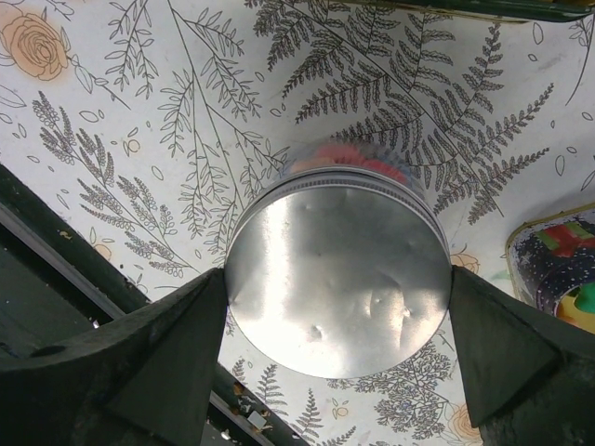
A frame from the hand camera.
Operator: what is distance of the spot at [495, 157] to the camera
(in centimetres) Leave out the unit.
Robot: 17.9
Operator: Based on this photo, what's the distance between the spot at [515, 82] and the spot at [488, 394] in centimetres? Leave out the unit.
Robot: 13.2
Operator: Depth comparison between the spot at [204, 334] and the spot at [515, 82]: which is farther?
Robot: spot at [515, 82]
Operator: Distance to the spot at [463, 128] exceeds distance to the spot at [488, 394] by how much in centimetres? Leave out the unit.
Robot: 7.6
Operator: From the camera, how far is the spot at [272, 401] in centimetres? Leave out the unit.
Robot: 26.2
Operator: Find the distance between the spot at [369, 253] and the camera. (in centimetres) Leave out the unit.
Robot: 13.0
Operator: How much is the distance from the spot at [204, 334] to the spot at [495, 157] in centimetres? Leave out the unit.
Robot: 14.7
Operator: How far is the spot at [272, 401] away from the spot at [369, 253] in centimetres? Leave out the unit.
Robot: 17.4
